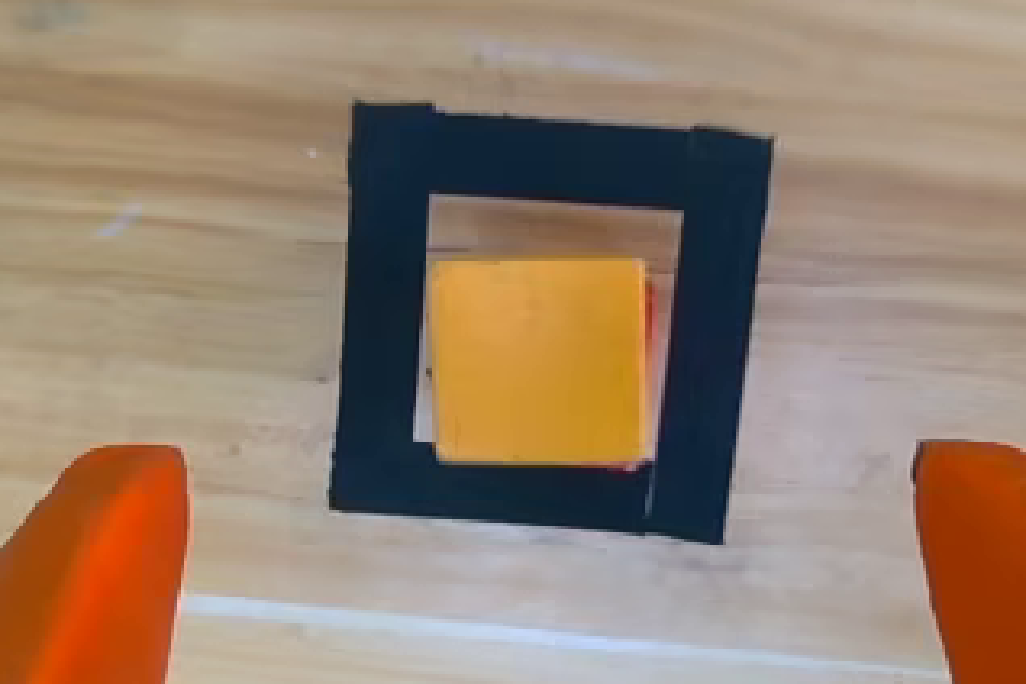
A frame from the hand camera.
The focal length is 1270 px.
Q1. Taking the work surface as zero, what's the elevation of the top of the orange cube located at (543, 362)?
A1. ~8.0 centimeters

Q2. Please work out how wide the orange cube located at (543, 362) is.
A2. ~4.0 centimeters

